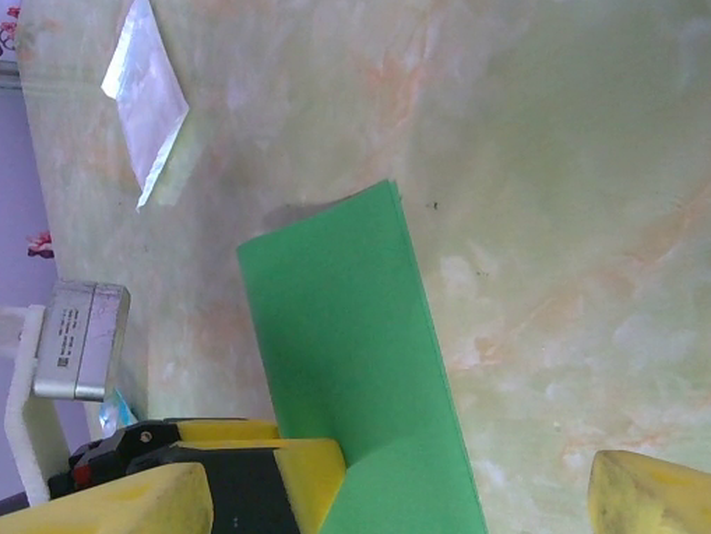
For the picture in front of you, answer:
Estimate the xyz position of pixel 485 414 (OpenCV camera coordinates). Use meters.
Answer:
(0.043, 0.049, 0.177)

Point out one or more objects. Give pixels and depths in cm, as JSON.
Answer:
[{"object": "pale packet", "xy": [144, 88], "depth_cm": 35.9}]

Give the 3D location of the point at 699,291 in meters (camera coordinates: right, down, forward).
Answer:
(0.081, 0.006, 0.122)

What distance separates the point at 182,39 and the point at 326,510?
0.265 meters

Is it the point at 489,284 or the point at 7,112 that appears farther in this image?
the point at 7,112

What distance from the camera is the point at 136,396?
1.552ft

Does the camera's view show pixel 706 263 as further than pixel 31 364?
No

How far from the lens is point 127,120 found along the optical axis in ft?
1.275

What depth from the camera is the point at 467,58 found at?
16.5 cm

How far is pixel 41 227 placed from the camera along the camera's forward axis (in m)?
0.738

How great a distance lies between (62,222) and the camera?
599 mm

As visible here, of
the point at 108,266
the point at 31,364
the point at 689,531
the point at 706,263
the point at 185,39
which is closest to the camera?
the point at 689,531

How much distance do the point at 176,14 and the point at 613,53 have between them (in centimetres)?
26.8

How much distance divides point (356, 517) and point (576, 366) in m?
0.135

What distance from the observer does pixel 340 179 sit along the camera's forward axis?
0.221 m

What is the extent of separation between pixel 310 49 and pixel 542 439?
173mm

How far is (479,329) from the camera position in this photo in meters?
0.174

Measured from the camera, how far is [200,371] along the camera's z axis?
0.357 meters
